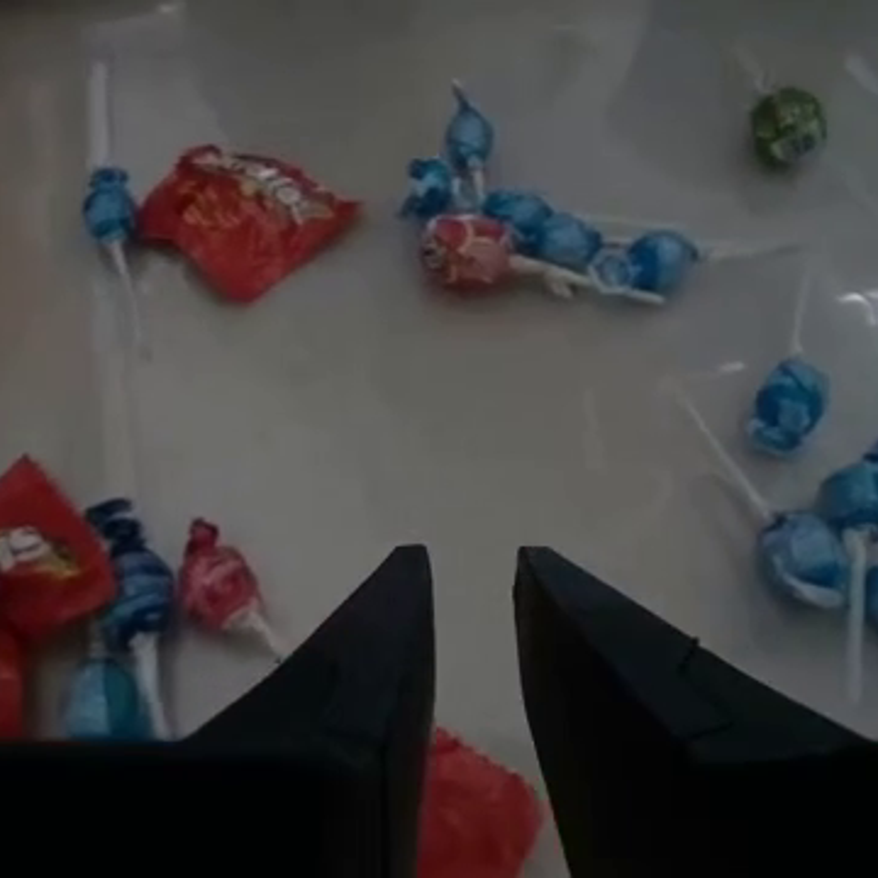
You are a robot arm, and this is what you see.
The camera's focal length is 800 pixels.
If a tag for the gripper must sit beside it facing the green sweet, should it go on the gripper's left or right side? right
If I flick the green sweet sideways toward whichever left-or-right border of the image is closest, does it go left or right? right
